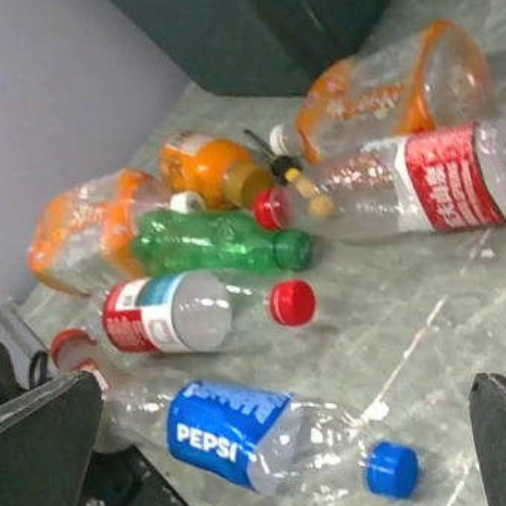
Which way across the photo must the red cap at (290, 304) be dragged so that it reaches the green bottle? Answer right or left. left
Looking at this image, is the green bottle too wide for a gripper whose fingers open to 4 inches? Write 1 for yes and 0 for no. 0
